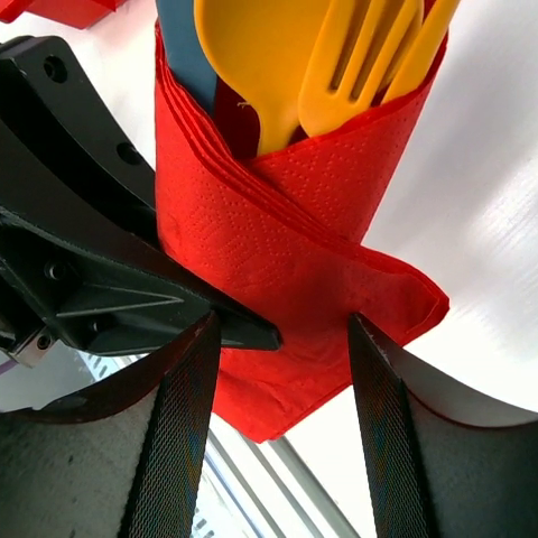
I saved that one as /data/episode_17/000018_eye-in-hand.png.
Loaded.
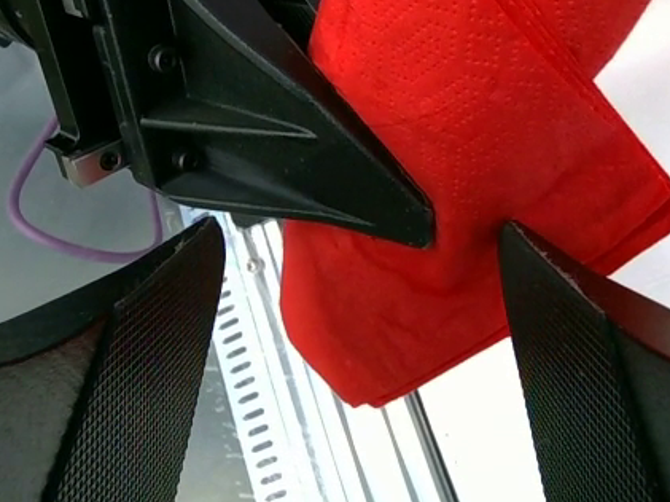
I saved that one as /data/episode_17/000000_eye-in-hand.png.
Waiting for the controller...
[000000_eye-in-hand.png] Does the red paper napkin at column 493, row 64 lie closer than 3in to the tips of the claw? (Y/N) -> Y
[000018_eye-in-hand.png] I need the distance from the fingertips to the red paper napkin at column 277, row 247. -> roughly 1.7in
